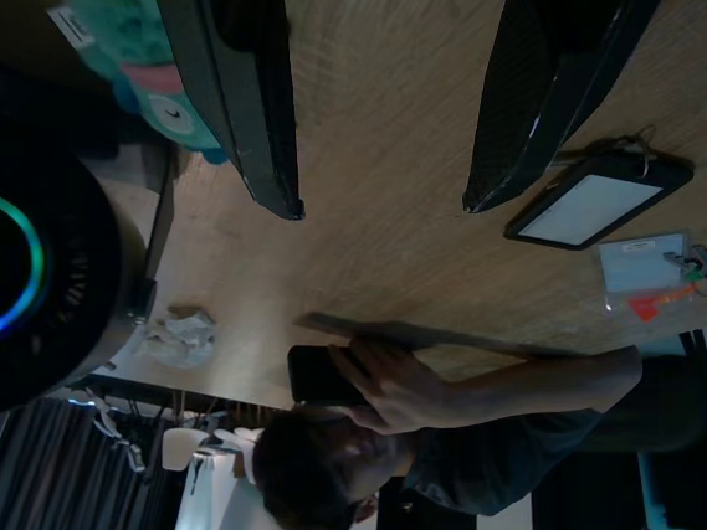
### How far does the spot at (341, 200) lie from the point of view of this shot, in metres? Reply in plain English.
Seen from the camera, the spot at (341, 200) lies at a depth of 0.358 metres.

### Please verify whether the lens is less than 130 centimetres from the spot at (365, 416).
Yes

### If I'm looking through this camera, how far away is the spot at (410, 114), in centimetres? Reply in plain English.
The spot at (410, 114) lies at roughly 27.7 centimetres from the camera.

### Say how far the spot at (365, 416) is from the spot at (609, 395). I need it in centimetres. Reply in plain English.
The direct distance between the spot at (365, 416) and the spot at (609, 395) works out to 31.4 centimetres.

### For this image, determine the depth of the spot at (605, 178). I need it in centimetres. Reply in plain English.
From where the picture was taken, the spot at (605, 178) is about 30.1 centimetres away.

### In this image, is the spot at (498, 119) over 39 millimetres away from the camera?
Yes

